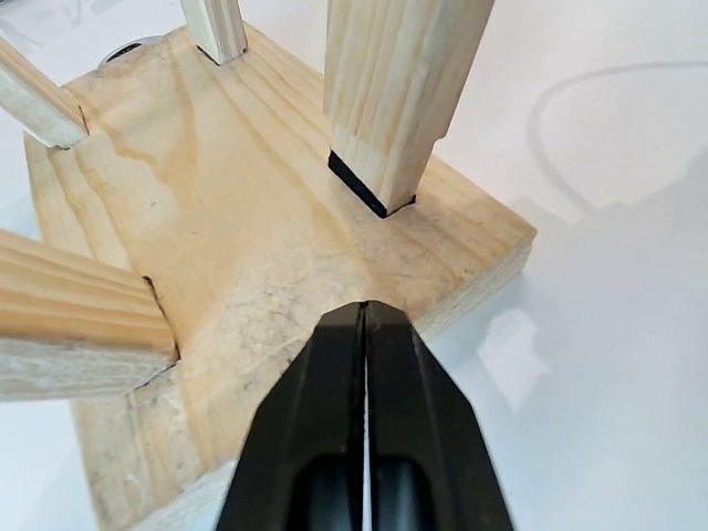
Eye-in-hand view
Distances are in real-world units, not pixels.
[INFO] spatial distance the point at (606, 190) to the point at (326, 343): 5.8 inches
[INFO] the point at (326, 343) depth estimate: 2.9 inches
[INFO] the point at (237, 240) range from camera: 4.8 inches
